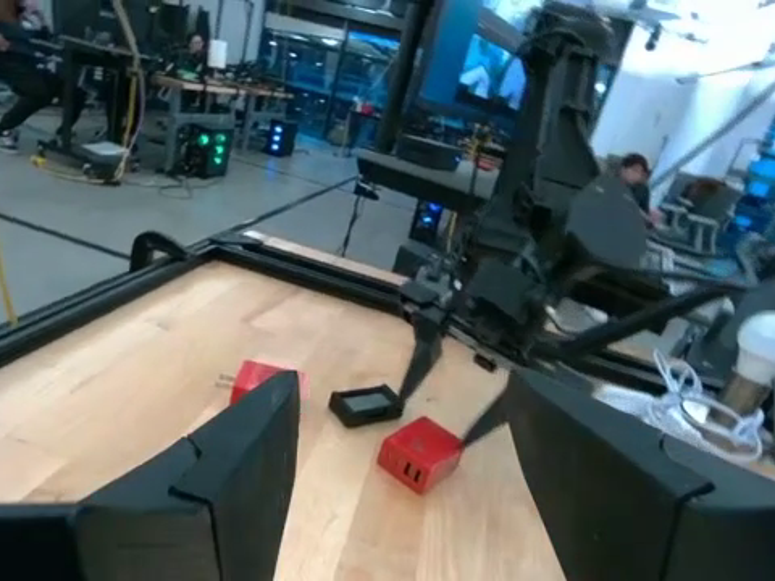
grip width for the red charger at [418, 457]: 5.0 cm.
